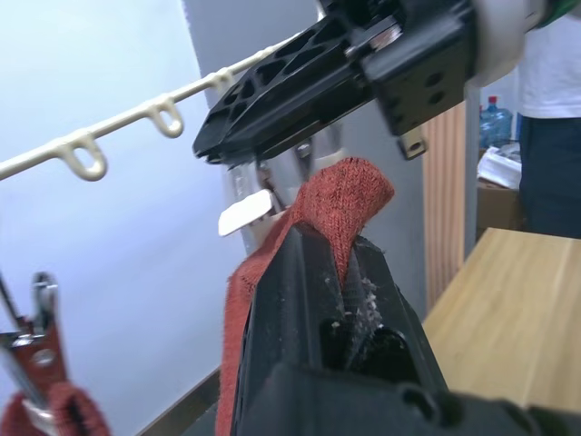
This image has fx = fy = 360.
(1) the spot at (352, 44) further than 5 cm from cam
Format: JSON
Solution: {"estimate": true}
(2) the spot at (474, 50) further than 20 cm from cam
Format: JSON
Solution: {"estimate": false}
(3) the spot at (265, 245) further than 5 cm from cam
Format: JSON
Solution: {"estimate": true}
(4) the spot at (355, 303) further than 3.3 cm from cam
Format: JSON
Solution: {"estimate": true}
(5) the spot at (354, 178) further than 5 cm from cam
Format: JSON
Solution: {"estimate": true}
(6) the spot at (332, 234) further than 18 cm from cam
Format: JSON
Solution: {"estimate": false}
